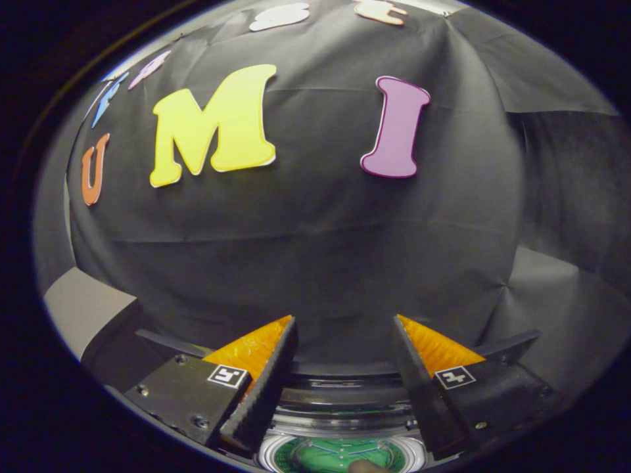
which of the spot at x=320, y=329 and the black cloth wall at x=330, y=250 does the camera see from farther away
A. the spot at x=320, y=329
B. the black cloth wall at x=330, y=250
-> A
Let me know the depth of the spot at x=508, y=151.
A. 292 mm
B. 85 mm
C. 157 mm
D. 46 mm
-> A
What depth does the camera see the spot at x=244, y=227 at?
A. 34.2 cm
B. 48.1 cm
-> B
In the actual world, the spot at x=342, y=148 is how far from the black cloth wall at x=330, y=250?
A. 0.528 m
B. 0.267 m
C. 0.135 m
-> B
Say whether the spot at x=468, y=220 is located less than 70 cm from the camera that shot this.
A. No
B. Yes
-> B
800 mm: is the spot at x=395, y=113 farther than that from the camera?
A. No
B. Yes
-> A
